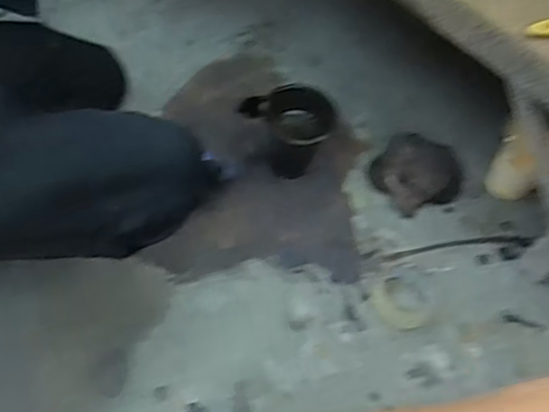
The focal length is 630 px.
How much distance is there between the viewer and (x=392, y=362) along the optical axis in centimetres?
92.0

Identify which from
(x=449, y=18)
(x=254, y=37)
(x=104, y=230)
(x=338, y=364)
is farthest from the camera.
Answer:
(x=254, y=37)

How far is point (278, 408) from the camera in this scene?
88.4 centimetres

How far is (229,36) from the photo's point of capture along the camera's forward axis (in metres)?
1.24

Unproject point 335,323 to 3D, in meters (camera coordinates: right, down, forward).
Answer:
(0.086, 0.164, 0.931)

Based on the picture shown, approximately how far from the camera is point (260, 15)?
126.2 centimetres

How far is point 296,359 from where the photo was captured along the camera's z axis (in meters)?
0.92

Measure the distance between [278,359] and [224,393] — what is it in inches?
3.53

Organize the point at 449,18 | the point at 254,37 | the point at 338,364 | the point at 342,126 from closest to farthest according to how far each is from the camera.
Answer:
the point at 449,18, the point at 338,364, the point at 342,126, the point at 254,37

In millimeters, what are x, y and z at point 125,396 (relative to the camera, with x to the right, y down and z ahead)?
(-198, 248, 855)

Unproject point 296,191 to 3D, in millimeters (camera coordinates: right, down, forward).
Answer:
(35, -26, 1009)

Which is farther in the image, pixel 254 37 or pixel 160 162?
pixel 254 37

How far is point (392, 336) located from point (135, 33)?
77.6cm

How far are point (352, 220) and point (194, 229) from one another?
0.25 m

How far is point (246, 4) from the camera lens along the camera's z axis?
1261 millimetres

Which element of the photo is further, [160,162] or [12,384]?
[12,384]

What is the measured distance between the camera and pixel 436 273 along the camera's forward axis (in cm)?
97.1

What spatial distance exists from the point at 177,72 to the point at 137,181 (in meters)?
0.53

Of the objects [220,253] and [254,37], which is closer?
[220,253]

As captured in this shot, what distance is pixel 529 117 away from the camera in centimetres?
83.5

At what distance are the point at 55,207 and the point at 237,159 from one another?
415mm

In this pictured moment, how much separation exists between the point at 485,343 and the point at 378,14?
619 millimetres

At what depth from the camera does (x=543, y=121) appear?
828 millimetres
